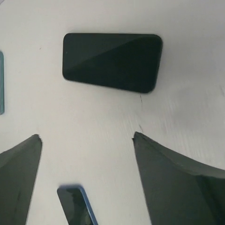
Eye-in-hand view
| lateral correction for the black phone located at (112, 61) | right |
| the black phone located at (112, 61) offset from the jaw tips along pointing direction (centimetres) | 13.3 |
